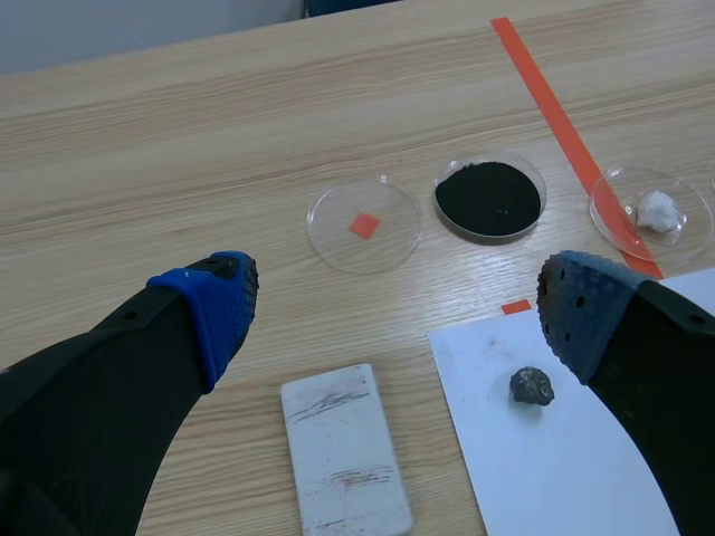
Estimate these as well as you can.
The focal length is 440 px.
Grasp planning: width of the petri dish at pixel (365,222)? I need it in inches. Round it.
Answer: 4
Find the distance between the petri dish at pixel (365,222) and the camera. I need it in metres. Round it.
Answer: 0.35
